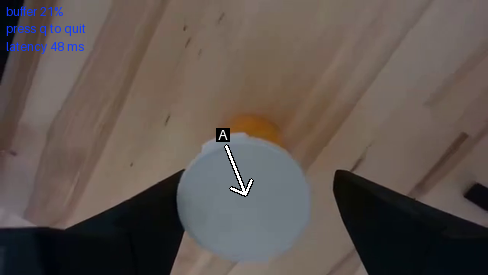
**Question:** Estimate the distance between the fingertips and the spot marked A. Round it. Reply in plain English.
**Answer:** The fingertips are 0.03 m from the spot marked A.

